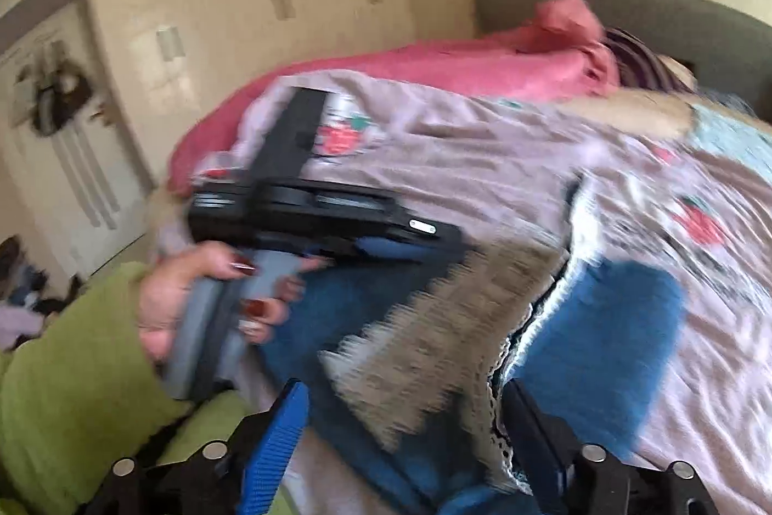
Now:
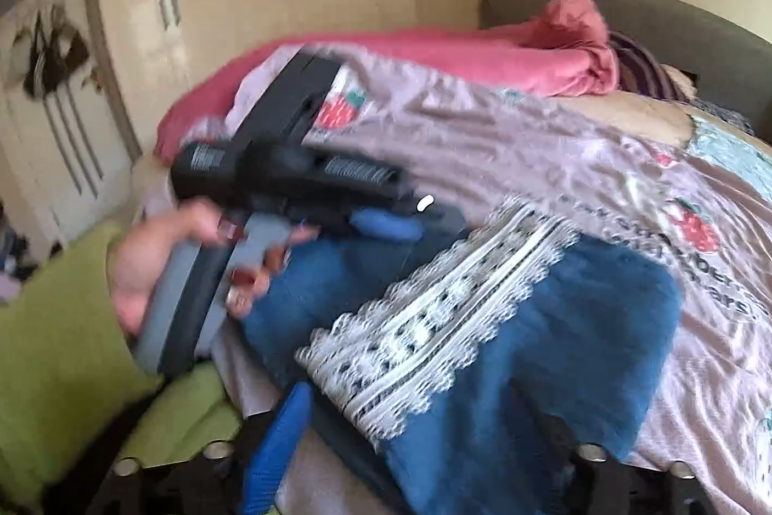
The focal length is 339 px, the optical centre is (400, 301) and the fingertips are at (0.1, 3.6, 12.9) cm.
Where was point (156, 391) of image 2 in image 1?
[185, 416]
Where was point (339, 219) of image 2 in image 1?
[348, 248]
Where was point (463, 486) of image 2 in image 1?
[469, 491]
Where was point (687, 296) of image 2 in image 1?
[692, 295]
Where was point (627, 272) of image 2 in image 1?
[630, 282]
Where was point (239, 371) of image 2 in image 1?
[261, 395]
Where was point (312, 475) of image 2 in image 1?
[330, 486]
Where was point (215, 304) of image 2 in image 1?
[233, 334]
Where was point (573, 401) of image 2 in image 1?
[576, 411]
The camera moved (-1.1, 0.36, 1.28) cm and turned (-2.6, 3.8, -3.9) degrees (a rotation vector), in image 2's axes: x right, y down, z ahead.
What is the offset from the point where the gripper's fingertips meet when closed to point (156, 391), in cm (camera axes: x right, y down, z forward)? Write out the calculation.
In image 1: (185, 416)
Lens distortion: too large to triangulate
Estimated depth ≈ 17.0 cm
Right of the camera ≈ -15.7 cm
Down from the camera ≈ 5.8 cm
Offset = (right, down, depth) - fingertips = (-15.7, 5.8, 17.0) - (0.1, 3.6, 12.9) = (-15.8, 2.2, 4.1) cm
Is that point where the fingertips would close? no
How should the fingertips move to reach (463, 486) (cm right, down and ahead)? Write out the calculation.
In image 1: (469, 491)
Lens distortion: large, but it has little effect on this depth
With the camera's turn undone = (469, 491) rotated by (2.6, -3.8, 3.9) degrees = (432, 473)
Parallax in x = 432 - 463 = -31 px
Pixels from centre = 432 - 400 = 32 px
Depth = (focal length · move right - pixels from centre · move ahead) / parallax = (339 · (-1.1) - 32 · 1.28) / (-31) = (-372.9 - 40.96) / (-31) = -413.86 / (-31) = 13.4 cm
Right of the camera ≈ 2.8 cm
Down from the camera ≈ 8.3 cm
Offset = (right, down, depth) - fingertips = (2.8, 8.3, 13.4) - (0.1, 3.6, 12.9) = (2.7, 4.7, 0.5) cm
Is that point where the fingertips would close? no
